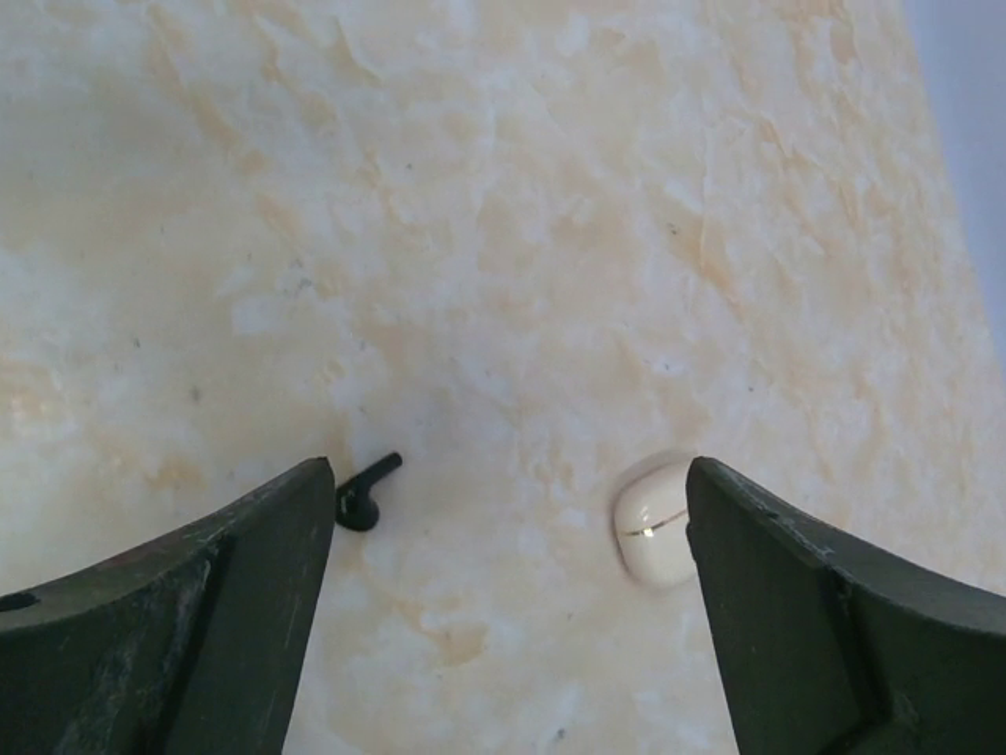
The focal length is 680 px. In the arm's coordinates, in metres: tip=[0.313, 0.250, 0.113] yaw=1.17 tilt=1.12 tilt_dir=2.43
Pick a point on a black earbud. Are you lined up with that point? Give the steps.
Black earbud: at (354, 507)
Spot straight below the gripper: (360, 480)
Error right in the picture ≈ -0.002 m
Error up in the picture ≈ -0.008 m
Picture right, in the arm's axes = (cos(yaw), sin(yaw)) = (cos(1.17), sin(1.17)) = (0.390, 0.921)
Picture up, in the arm's axes = (-sin(yaw), cos(yaw)) = (-0.921, 0.390)
Move = error right × picture right + error up × picture up = -0.002 × (0.390, 0.921) + (-0.008) × (-0.921, 0.390) = (0.007, -0.005) m
Goal = tip + move = (0.313, 0.250) + (0.007, -0.005) = (0.320, 0.245) m
Distance to move = √(0.007² + (-0.005)²) = 0.009 m
Lined up (within 0.02 m)? 0.009 < 0.02, so yes
